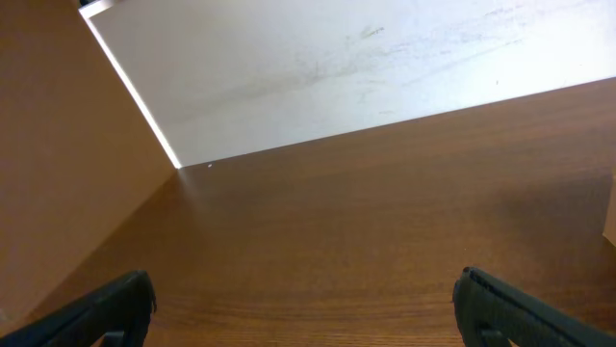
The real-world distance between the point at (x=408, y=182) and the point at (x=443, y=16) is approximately 282 mm.
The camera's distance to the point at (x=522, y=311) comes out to 67 mm.
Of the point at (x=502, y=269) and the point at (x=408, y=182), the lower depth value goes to the point at (x=502, y=269).
